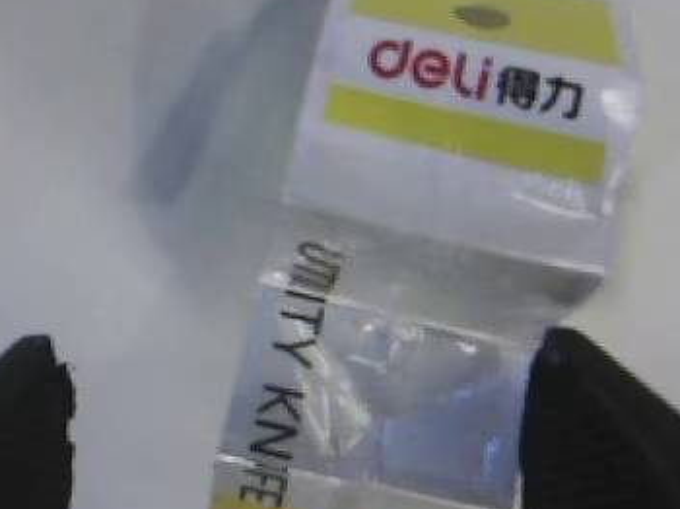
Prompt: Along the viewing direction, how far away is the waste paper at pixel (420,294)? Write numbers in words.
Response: twelve centimetres

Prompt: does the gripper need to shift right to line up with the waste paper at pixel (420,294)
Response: yes

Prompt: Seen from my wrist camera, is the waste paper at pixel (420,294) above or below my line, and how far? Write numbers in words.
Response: one centimetre up

